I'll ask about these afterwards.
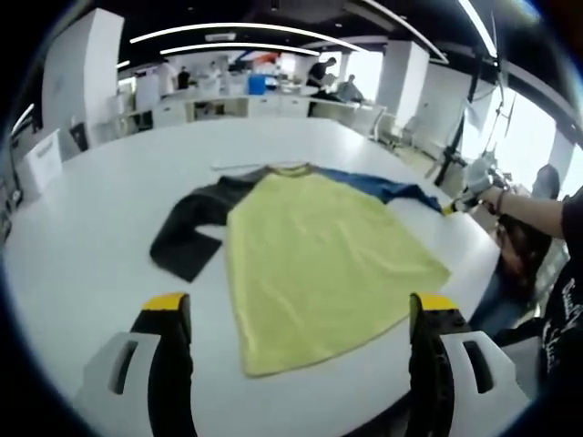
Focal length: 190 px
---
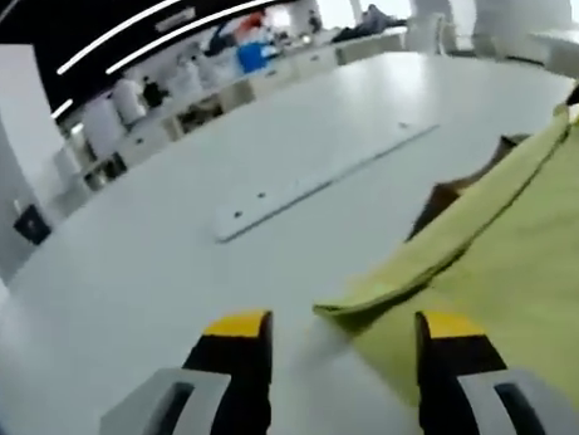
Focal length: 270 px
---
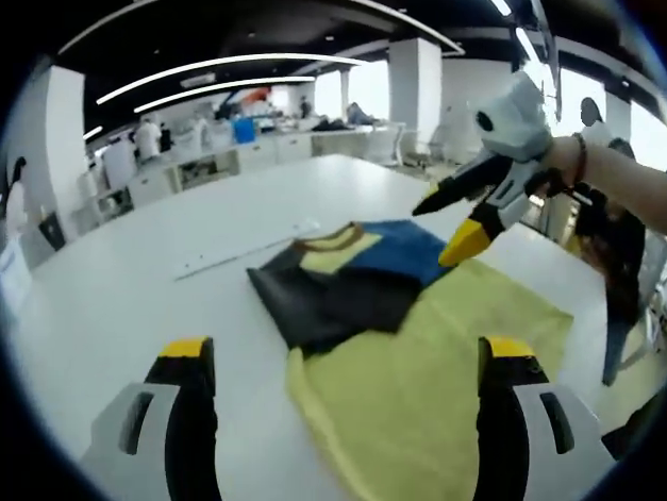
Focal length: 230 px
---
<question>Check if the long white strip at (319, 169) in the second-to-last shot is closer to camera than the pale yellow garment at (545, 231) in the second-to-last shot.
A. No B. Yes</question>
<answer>A. No</answer>
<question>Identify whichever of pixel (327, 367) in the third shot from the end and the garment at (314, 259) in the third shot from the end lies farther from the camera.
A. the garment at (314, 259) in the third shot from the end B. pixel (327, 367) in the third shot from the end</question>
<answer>A. the garment at (314, 259) in the third shot from the end</answer>
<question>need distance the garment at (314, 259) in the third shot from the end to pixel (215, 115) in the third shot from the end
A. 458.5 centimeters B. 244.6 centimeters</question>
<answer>A. 458.5 centimeters</answer>
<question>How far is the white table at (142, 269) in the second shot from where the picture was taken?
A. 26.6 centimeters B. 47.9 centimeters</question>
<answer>A. 26.6 centimeters</answer>
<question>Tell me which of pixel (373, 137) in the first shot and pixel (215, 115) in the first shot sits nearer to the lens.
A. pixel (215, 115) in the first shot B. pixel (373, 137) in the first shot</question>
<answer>B. pixel (373, 137) in the first shot</answer>
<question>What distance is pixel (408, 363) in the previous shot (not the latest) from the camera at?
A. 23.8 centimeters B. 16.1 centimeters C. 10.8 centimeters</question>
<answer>C. 10.8 centimeters</answer>
